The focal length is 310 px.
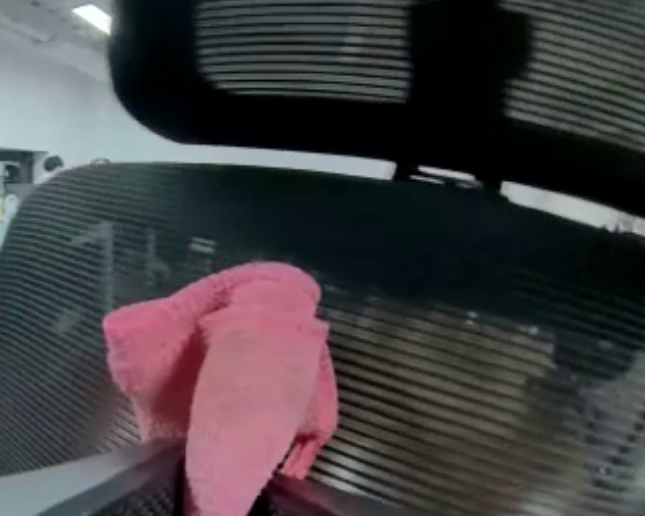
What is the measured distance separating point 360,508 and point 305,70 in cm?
18.2

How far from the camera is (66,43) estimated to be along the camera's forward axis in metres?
2.161

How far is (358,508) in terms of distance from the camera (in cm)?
6.2

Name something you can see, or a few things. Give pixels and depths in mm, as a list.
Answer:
- pink cloth [225,372]: 77 mm

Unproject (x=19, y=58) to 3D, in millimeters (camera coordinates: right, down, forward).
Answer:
(-3043, -2409, 2016)

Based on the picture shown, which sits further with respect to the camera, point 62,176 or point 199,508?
point 62,176

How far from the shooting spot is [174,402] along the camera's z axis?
0.287 ft

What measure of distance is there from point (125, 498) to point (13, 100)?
4208 millimetres

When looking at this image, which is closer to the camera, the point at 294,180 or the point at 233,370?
the point at 233,370

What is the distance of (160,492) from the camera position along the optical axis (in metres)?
0.059

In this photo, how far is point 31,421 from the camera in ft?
0.349

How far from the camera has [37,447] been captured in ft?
0.338

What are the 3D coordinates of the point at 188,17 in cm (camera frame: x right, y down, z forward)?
(-5.8, -12.7, 12.9)

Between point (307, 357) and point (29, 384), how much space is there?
166mm

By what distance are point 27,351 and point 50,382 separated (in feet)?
0.088

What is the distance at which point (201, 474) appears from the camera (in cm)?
6.7

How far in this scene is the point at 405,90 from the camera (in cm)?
15.6

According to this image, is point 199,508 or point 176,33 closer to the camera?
point 199,508
